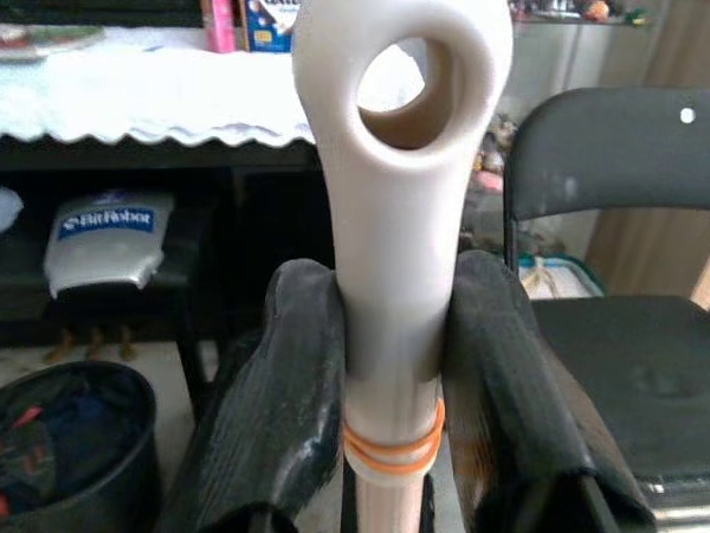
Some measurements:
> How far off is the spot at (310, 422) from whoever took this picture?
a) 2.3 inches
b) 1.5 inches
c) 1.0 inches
a)
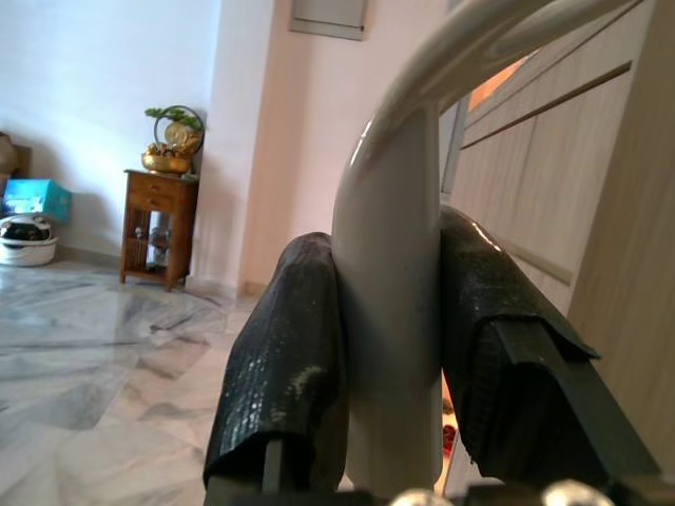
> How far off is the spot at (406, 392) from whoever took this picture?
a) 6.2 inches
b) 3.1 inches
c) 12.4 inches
b)
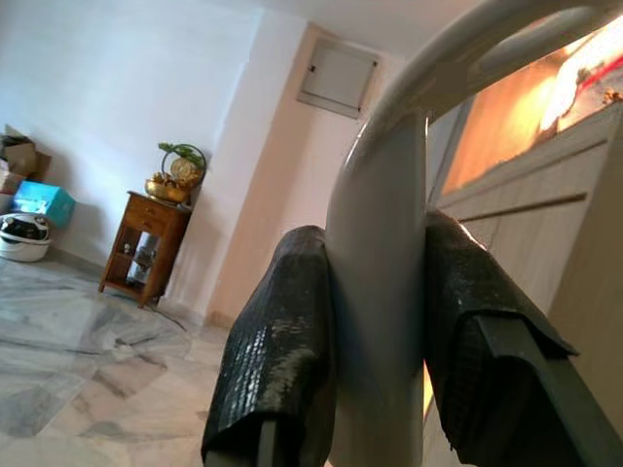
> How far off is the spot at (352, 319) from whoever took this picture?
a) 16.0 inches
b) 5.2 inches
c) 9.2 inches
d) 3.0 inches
d)
